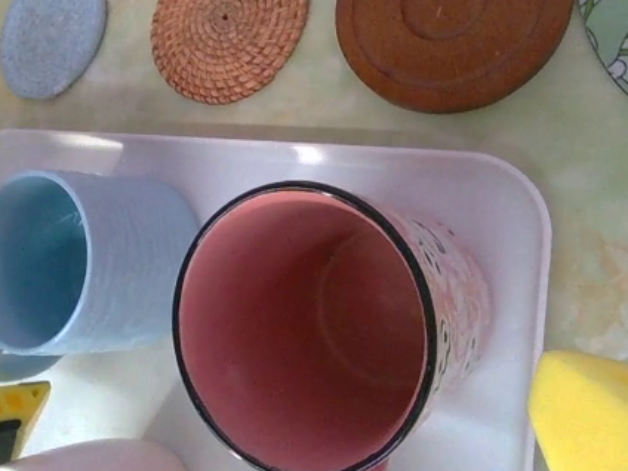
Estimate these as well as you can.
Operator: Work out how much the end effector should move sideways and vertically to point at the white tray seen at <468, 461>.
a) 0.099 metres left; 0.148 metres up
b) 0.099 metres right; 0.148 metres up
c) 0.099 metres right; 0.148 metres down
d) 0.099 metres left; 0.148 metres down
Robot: c)
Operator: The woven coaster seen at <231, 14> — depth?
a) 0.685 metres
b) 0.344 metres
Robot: b)
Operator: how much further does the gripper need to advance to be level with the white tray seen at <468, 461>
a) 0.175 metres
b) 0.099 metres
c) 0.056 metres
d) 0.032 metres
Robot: b)
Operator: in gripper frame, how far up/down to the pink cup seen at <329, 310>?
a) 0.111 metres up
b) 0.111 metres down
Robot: b)
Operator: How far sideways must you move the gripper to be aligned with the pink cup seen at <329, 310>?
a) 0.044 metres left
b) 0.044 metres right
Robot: b)
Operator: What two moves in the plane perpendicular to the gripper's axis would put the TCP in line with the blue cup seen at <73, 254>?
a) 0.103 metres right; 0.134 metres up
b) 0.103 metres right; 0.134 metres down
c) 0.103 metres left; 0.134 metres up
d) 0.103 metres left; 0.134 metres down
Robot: d)
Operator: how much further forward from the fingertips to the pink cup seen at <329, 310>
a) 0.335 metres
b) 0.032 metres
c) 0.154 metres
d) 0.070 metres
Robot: c)
